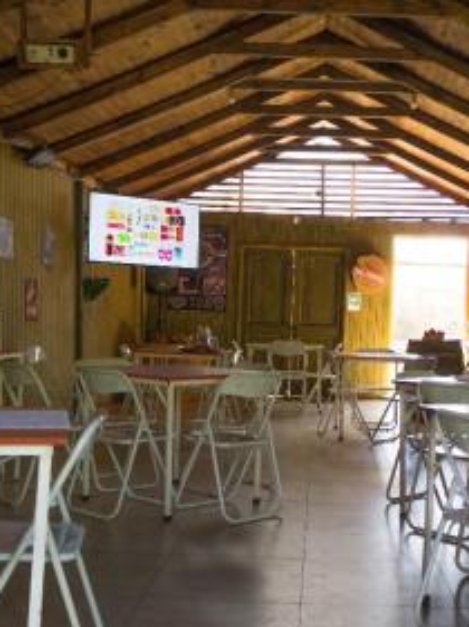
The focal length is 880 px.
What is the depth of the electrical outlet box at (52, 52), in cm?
498.0
